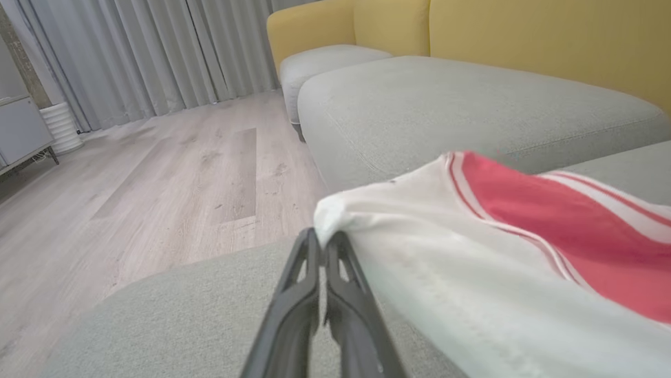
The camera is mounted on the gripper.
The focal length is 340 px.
true distance the spot at (380,1) to the spot at (105,87) = 271 centimetres
distance camera to the spot at (304,184) = 130 centimetres
the spot at (644,174) compared to the spot at (17,230), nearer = The spot at (644,174)
depth order the spot at (43,205) vs the spot at (105,87) - farther = The spot at (105,87)
distance camera to the spot at (102,25) = 292 centimetres
the spot at (380,1) depth (from camera) = 191 centimetres
Euclidean the spot at (304,184)–the spot at (644,174) = 106 centimetres
